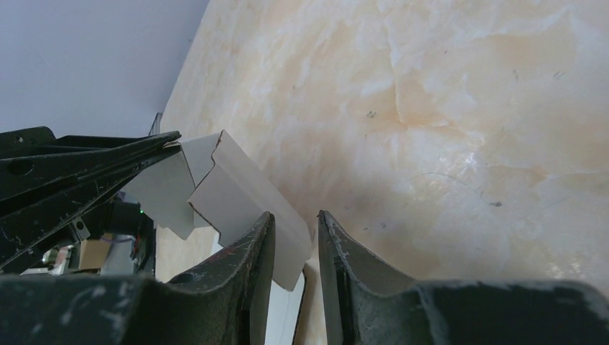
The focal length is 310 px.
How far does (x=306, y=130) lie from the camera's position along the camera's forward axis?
235 mm

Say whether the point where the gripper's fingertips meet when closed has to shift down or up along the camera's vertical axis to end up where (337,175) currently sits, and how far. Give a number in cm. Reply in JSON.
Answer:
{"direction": "up", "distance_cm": 2.0}

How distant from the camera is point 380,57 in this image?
188 millimetres

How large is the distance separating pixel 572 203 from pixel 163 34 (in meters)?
0.755

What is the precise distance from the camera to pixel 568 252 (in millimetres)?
99

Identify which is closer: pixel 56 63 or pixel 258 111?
pixel 258 111

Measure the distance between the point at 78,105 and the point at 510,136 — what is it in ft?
2.863

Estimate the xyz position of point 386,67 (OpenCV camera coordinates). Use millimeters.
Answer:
(48, -63, 181)

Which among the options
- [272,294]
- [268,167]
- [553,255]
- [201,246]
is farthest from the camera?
[201,246]

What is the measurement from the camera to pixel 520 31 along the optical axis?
12.5cm

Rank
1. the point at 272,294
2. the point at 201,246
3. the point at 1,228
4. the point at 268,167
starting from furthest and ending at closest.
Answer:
1. the point at 201,246
2. the point at 268,167
3. the point at 272,294
4. the point at 1,228

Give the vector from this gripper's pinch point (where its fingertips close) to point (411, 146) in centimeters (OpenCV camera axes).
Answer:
(5.8, -3.5, 0.7)

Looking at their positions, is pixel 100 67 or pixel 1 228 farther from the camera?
pixel 100 67

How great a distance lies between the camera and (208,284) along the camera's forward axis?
67mm

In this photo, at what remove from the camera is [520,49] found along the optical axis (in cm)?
12.3

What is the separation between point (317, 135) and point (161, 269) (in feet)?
1.248

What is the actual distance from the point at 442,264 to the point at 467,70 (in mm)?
87

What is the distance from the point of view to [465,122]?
0.135 metres

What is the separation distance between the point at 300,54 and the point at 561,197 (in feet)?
0.710

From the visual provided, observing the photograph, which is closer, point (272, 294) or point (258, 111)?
point (272, 294)

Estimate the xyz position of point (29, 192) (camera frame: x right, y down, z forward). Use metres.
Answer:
(-0.135, 0.009, 0.150)

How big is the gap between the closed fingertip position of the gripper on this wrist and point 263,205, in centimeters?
1.8

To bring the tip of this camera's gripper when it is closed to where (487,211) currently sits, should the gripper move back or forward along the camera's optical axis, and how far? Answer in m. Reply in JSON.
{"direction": "back", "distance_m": 0.028}

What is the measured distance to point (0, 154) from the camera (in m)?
0.163

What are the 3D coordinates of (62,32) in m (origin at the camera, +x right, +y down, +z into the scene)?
(-0.481, -0.282, 0.610)

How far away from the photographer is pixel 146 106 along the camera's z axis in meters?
0.778

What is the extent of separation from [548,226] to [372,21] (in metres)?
0.157
